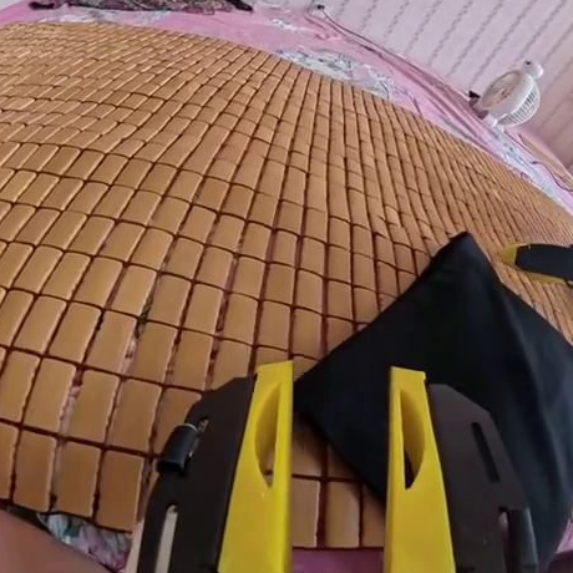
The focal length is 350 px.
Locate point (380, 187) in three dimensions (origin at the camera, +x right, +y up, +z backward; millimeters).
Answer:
(115, 129, -434)

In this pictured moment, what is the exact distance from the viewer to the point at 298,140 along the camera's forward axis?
440mm

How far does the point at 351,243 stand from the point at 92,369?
0.24 metres

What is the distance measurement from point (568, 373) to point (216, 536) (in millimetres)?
409

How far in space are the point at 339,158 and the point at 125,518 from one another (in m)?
0.44

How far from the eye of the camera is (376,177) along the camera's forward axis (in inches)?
17.65

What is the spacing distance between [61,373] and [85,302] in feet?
0.16

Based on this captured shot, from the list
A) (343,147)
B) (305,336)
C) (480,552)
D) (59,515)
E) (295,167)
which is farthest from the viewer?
(343,147)

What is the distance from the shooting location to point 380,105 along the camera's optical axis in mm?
697

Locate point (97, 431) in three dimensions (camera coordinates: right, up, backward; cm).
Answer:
(-10.0, -6.9, -15.9)

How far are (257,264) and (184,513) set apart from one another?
214mm

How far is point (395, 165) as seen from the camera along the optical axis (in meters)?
0.50

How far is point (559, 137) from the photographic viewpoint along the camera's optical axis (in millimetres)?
1614

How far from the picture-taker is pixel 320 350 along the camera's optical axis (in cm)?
23.4

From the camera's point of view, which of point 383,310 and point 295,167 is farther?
point 295,167

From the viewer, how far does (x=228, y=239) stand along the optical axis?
0.28m

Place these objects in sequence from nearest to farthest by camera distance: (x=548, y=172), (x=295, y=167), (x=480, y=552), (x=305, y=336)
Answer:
(x=480, y=552) → (x=305, y=336) → (x=295, y=167) → (x=548, y=172)

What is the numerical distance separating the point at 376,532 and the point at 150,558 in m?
0.16

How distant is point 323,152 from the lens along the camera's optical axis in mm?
443

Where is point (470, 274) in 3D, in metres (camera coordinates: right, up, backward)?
(0.185, 0.018, -0.328)

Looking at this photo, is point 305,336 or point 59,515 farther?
point 305,336

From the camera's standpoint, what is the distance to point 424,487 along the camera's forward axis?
6.5 cm

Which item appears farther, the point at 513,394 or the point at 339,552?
the point at 513,394
